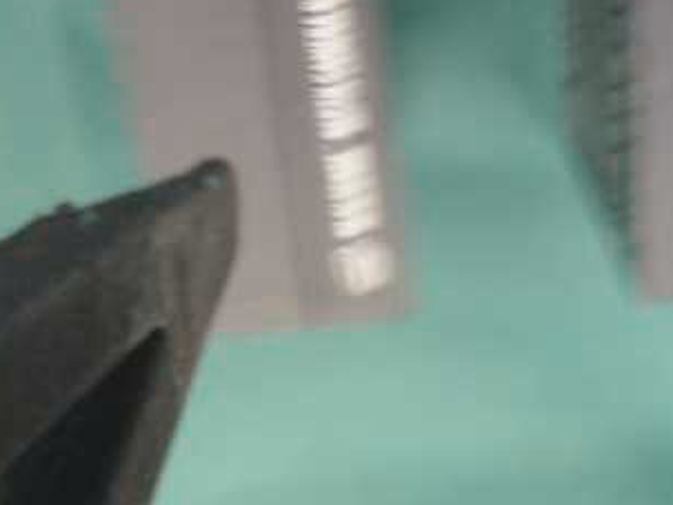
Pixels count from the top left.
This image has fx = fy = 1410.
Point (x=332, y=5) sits 0.279m from the camera.
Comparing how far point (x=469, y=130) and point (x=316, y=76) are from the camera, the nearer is point (x=316, y=76).
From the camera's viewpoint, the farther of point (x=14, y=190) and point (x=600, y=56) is point (x=14, y=190).
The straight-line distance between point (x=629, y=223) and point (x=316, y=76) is 0.083m.
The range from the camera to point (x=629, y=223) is 0.318m.
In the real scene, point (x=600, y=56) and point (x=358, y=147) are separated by 0.076m, point to point.
